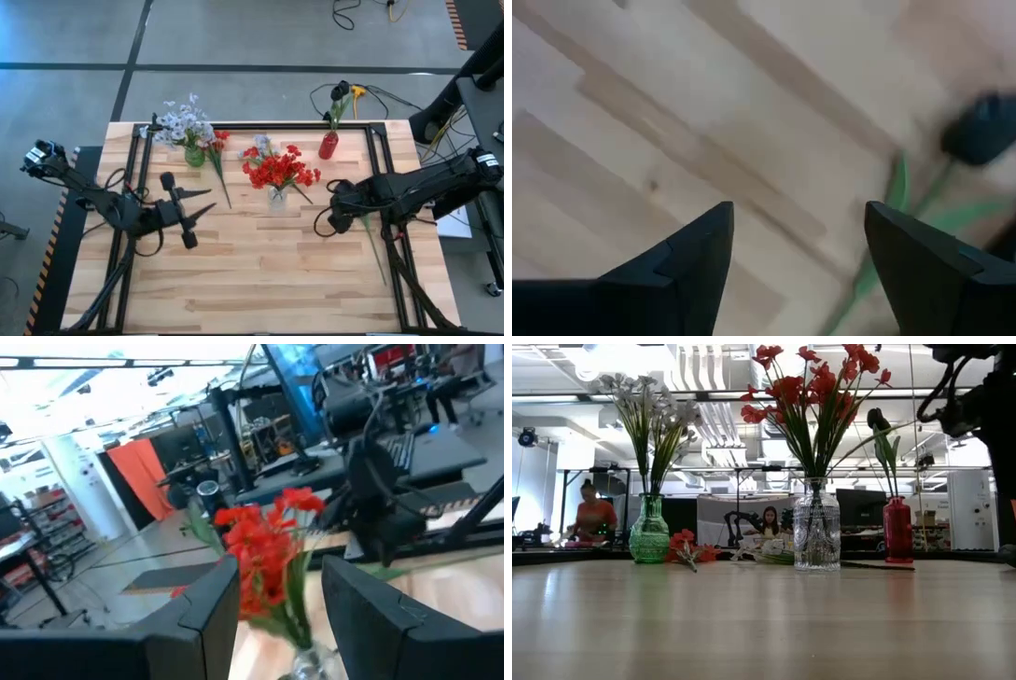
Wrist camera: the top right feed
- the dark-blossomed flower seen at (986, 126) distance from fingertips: 12 cm
